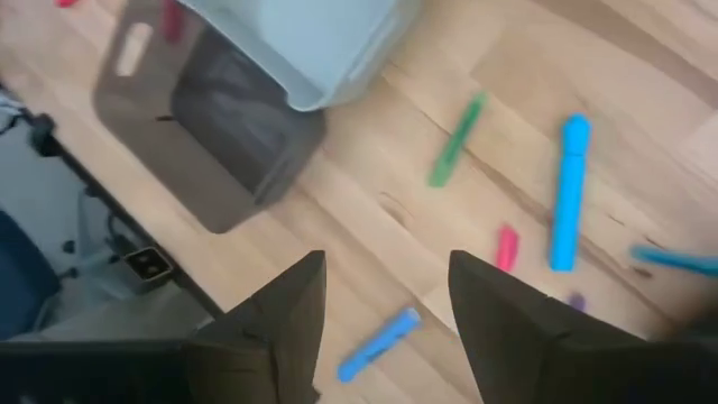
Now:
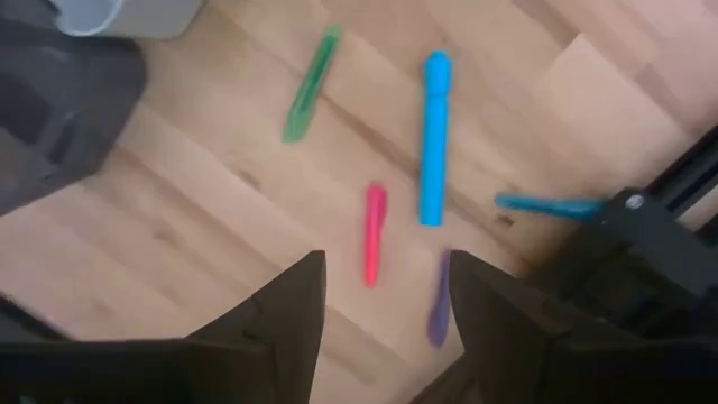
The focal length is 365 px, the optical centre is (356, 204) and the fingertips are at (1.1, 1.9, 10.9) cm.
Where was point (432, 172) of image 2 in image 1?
[565, 222]
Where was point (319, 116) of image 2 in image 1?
[460, 166]
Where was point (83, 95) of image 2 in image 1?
[292, 148]
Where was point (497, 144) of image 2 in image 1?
[636, 199]
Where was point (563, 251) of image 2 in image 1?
[713, 312]
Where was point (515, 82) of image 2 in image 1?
[657, 142]
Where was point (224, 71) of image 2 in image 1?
[384, 126]
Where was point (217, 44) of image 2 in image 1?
[380, 104]
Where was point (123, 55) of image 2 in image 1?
[314, 116]
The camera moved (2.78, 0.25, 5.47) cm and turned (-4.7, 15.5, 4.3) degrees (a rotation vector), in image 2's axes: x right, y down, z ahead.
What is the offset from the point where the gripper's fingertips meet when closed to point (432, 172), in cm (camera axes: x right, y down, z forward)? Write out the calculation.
Same point in image 1: (565, 222)
Lens distortion: small, but the shift is too small to rely on once the turn is undone
Depth by eye: about 26.3 cm
Right of the camera = (x - centre x) * depth / focal length = (432 - 356) * 26.3 / 365 = 5.5 cm
Down from the camera = (y - centre y) * depth / focal length = (172 - 204) * 26.3 / 365 = -2.3 cm
Offset = (right, down, depth) - fingertips = (5.5, -2.3, 26.3) - (1.1, 1.9, 10.9) = (4.4, -4.2, 15.4) cm
Between the fingers? no
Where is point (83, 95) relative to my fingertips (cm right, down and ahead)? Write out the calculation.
Same point in image 1: (292, 148)
Lens distortion: small
With the camera's turn undone = (292, 148) rotated by (4.7, -15.5, -4.3) degrees = (174, 120)
Shift in x = 174 - 83 = 91 px
Pixels from centre = 174 - 356 = -182 px
Depth = (focal length * move right - pixels from centre * move ahead) / shift = (365 * 2.78 - (-182) * 5.47) / 91 = (1014.7 - (-995.54)) / 91 = 2010.24 / 91 = 22.1 cm
Right of the camera: about -16.8 cm
Down from the camera: about -6.7 cm
Offset = (right, down, depth) - fingertips = (-16.8, -6.7, 22.1) - (1.1, 1.9, 10.9) = (-17.9, -8.6, 11.2) cm
Between the fingers? no
